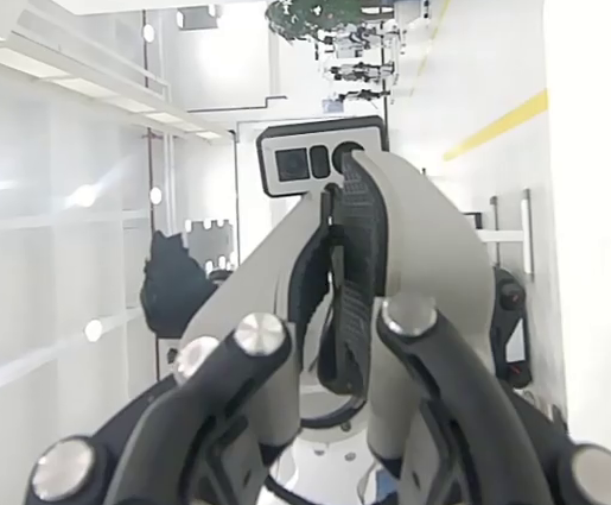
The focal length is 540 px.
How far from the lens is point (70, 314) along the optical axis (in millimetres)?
5721

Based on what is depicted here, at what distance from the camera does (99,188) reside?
6.193 meters

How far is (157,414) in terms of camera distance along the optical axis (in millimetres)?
81

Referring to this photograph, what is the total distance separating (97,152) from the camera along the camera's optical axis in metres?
6.230

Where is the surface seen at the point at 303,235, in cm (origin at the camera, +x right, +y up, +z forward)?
(0.0, 0.4, 11.1)

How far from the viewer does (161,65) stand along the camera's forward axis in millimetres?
7085

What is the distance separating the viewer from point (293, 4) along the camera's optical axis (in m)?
5.610

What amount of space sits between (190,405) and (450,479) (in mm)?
38

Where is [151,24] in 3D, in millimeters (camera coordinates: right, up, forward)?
(-2090, 3149, 6962)

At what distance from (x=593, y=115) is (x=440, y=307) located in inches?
16.23

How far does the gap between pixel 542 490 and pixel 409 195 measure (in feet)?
0.182

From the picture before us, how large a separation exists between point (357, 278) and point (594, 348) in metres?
0.415

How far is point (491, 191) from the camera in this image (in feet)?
11.225

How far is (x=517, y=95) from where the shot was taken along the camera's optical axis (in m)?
2.733

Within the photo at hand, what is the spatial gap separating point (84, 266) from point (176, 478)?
6.312 m

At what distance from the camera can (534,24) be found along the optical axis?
237.5 centimetres

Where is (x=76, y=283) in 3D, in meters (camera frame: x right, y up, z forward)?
(-2.414, -0.273, 5.825)
